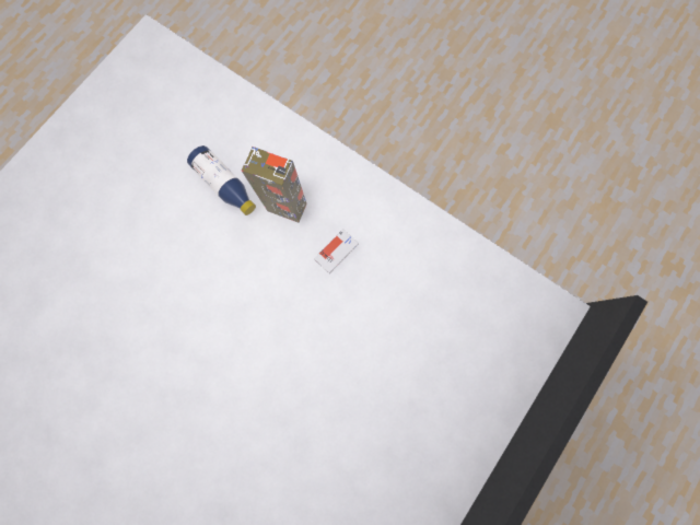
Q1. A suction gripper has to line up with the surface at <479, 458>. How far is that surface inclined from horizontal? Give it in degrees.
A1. around 0°

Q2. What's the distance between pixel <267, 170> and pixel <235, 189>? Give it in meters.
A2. around 0.189 m

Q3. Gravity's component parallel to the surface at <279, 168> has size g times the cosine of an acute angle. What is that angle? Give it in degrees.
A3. around 90°

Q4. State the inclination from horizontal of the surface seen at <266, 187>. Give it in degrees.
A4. around 90°

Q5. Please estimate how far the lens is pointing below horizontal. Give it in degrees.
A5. around 79°

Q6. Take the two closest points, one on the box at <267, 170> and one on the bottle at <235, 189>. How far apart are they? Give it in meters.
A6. around 0.019 m

